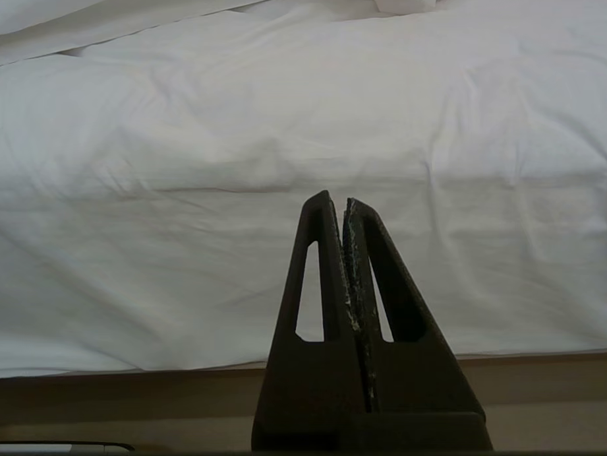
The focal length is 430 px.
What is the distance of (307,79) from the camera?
385mm

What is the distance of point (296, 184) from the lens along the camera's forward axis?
343 millimetres

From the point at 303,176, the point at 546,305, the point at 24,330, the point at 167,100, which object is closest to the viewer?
the point at 303,176

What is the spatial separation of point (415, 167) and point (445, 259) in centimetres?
9.3

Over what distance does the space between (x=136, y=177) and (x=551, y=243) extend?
360 millimetres

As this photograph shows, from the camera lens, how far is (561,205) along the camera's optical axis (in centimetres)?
35.2

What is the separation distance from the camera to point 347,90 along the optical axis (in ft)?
1.225

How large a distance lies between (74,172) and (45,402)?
61.9 cm

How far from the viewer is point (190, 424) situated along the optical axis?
2.434 feet

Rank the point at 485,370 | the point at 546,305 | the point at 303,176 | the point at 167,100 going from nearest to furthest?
the point at 303,176, the point at 167,100, the point at 546,305, the point at 485,370

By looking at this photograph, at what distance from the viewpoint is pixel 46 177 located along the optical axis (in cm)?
34.4

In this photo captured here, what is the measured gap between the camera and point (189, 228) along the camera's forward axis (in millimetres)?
366

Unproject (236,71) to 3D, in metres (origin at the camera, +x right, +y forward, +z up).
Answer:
(-0.062, 0.393, 0.144)

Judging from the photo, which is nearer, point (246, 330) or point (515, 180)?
point (515, 180)

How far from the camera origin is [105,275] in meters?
0.387

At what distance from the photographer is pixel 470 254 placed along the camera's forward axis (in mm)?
372

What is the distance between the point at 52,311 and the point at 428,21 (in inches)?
20.72

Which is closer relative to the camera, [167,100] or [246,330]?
[167,100]

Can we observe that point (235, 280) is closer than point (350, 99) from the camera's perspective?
No

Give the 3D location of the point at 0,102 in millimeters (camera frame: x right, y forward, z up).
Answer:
(-265, 374, 110)

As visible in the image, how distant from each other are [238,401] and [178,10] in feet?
2.033

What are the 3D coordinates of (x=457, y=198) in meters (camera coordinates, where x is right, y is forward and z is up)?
(0.126, 0.346, 0.024)

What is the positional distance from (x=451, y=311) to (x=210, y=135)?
279 mm
